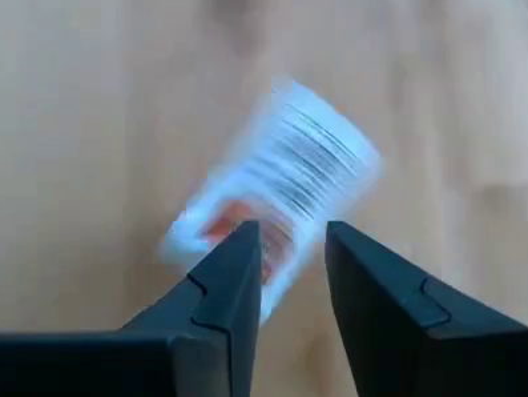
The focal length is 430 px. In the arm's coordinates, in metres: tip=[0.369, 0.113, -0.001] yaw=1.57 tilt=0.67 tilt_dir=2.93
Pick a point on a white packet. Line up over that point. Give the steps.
White packet: at (305, 163)
Where the gripper would land: (290, 242)
Offset right in the picture ≈ 0.006 m
Offset up in the picture ≈ 0.024 m
Picture right, in the arm's axes = (cos(yaw), sin(yaw)) = (cos(1.57), sin(1.57)) = (0.001, 1.000)
Picture up, in the arm's axes = (-sin(yaw), cos(yaw)) = (-1.000, 0.001)
Move = offset right × picture right + offset up × picture up = 0.006 × (0.001, 1.000) + 0.024 × (-1.000, 0.001) = (-0.024, 0.006) m
Target = tip + move = (0.369, 0.113) + (-0.024, 0.006) = (0.345, 0.119) m
Length of the move = √((-0.024)² + 0.006²) = 0.025 m
Lined up before moving (within 0.02 m)? 0.025 ≥ 0.02, so no
